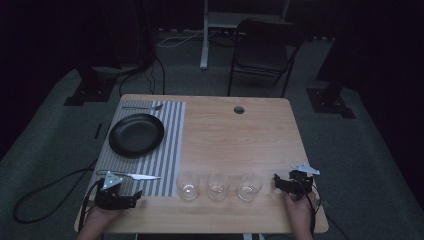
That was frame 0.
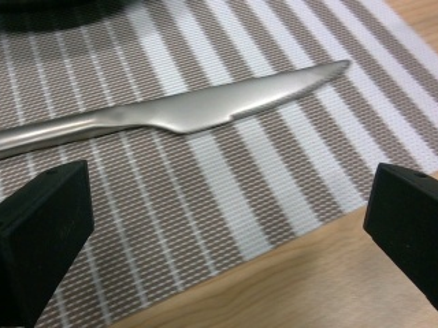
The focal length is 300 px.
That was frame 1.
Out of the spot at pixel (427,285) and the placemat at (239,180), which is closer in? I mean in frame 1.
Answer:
spot at pixel (427,285)
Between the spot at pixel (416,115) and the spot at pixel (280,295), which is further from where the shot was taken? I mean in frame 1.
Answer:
spot at pixel (416,115)
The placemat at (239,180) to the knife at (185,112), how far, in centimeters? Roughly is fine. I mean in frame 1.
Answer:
4
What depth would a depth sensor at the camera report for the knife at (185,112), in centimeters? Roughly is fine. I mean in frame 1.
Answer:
13
